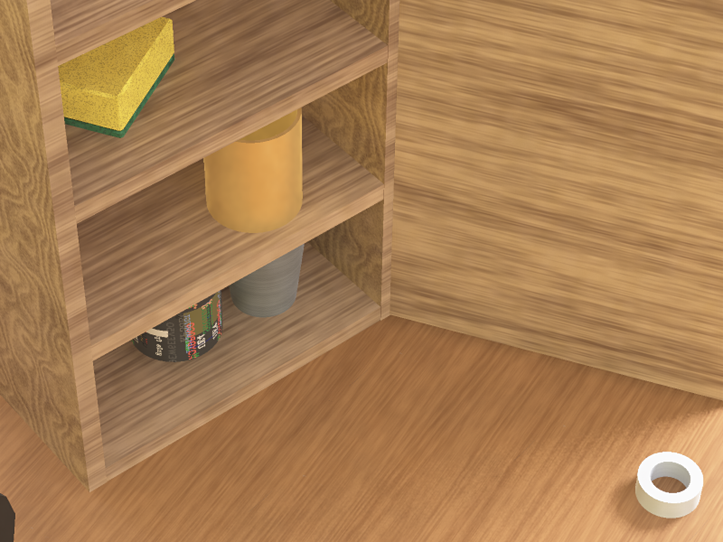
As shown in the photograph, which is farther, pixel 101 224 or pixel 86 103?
pixel 101 224

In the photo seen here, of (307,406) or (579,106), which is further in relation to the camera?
(307,406)

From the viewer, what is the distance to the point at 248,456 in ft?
5.47

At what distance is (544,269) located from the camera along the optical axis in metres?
1.68

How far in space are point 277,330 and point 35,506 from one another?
0.25 meters

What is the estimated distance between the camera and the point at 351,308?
1.76m

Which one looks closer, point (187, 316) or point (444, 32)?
point (444, 32)

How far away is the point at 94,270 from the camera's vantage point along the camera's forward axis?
158.9 cm

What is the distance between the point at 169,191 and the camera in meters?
1.65

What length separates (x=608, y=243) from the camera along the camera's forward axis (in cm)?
163.3

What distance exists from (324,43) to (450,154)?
5.52 inches

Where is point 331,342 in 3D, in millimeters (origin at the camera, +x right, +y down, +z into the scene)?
(-25, 60, 1744)

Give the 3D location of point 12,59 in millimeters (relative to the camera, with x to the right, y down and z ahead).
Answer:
(-226, -137, 1356)

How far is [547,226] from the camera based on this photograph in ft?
5.39

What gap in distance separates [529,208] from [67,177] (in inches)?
15.69

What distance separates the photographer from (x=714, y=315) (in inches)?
64.89
